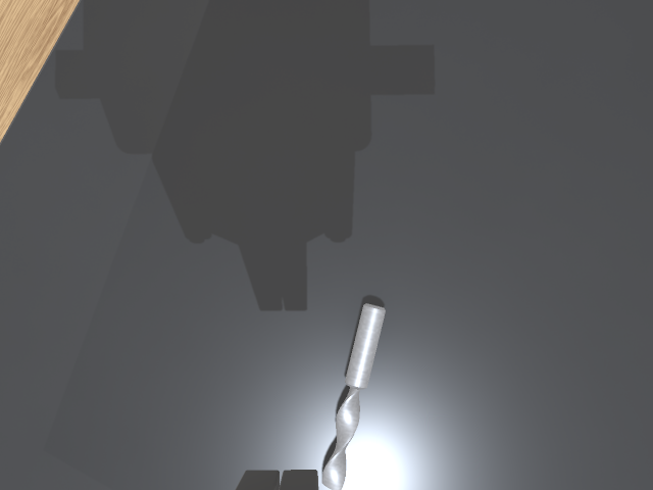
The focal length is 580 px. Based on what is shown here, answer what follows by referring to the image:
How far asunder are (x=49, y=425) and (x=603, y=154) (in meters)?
0.247

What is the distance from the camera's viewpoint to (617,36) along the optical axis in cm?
23.4

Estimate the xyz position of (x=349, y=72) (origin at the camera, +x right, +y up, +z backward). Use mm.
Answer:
(9, 70, -236)

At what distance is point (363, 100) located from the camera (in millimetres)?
235

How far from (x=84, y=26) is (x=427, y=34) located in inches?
5.57

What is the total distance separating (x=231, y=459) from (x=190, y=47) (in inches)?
6.59

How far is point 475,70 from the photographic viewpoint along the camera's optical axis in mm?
235

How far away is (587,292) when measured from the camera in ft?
0.752

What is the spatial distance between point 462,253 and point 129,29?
16.5 centimetres

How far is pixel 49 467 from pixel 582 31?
0.276 meters

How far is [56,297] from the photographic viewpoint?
0.770ft

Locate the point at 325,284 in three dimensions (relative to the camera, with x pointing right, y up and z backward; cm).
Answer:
(0.0, -1.6, -23.2)

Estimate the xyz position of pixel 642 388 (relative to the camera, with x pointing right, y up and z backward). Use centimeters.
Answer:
(12.4, -5.6, -22.7)

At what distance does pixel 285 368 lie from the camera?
0.231 m

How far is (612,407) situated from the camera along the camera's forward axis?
0.227 m

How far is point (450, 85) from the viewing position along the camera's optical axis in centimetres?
23.5

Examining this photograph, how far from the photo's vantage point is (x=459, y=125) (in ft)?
0.767

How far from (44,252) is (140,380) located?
6.5cm
